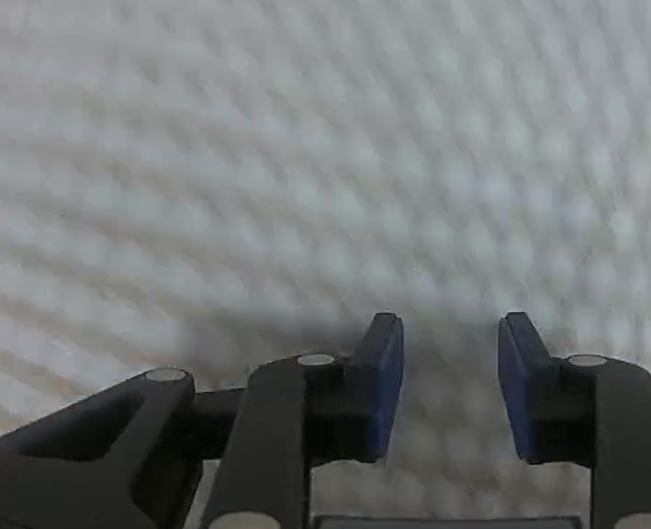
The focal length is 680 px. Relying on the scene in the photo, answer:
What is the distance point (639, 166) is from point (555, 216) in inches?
1.16

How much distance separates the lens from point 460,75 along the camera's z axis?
181mm

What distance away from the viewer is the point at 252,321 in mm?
177

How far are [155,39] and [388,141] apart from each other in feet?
0.247

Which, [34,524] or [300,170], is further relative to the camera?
[300,170]

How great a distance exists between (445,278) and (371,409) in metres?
0.086

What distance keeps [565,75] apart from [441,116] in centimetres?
3.8

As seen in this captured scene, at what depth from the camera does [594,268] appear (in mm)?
173

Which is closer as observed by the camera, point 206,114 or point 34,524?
point 34,524

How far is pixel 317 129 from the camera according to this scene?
18.1cm

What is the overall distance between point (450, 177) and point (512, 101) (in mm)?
28

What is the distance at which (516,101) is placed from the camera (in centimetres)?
17.9

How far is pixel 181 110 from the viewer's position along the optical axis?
0.609 feet

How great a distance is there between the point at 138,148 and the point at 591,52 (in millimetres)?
132

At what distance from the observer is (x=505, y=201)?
0.176 metres

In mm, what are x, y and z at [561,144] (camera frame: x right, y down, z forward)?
(64, -32, 177)

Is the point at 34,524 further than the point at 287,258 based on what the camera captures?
No

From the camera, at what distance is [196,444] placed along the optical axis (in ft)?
0.297

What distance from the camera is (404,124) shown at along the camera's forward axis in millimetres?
180

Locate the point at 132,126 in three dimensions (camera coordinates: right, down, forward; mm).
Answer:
(-55, -38, 187)

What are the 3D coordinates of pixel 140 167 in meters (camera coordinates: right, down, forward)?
(-0.052, -0.026, 0.185)
